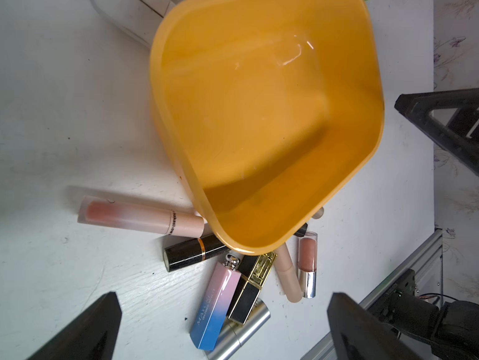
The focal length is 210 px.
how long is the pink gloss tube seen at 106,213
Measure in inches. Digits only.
3.5
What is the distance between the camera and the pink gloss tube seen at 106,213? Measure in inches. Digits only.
5.8
